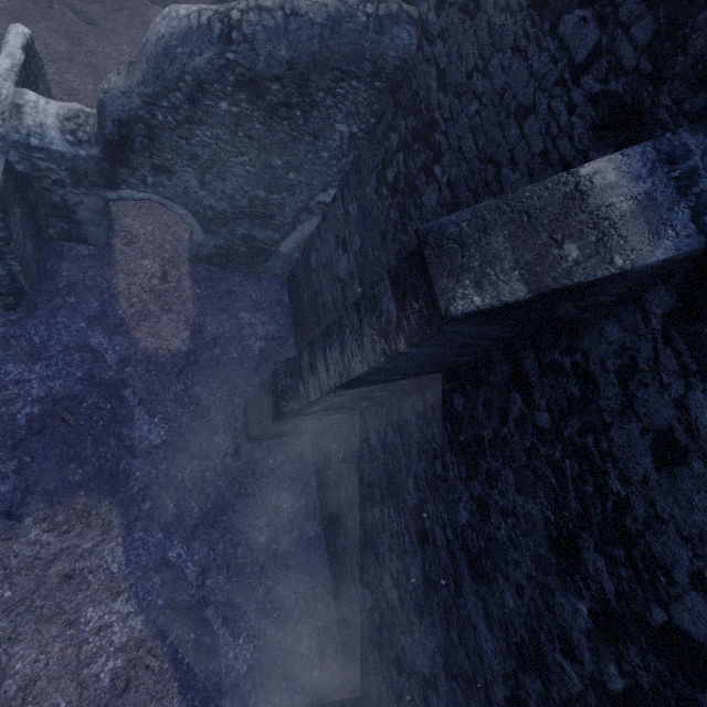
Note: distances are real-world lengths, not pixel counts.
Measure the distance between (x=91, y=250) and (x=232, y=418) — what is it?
3.62 m

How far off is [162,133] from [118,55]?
5.59 m

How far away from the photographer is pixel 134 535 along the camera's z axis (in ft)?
15.6

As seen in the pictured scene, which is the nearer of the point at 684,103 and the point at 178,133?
the point at 684,103

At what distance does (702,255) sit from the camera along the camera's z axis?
1836mm

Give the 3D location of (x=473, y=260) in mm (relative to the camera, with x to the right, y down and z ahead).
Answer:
(709, -552, 2092)

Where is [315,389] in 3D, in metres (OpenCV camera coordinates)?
(-0.39, 0.37, 3.65)

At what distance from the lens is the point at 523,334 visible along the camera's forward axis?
2701mm

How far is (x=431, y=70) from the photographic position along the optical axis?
3.64 m

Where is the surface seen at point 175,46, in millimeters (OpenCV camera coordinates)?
(-1840, -3162, 3646)

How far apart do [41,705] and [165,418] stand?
3301mm

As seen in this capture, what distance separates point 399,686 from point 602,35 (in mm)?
6353

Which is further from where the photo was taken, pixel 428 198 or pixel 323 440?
pixel 323 440

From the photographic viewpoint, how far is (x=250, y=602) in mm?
5098

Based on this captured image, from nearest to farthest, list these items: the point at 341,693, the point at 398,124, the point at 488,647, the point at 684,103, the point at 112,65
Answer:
the point at 684,103 < the point at 488,647 < the point at 398,124 < the point at 341,693 < the point at 112,65

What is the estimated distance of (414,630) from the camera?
392cm

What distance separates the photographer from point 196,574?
4.92m

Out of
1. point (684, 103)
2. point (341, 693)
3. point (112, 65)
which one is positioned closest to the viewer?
point (684, 103)

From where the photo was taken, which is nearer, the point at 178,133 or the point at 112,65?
the point at 178,133

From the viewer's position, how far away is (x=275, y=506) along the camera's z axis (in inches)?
226

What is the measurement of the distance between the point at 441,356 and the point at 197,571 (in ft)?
15.3

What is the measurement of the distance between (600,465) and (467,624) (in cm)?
210

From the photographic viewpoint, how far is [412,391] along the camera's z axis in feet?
12.9
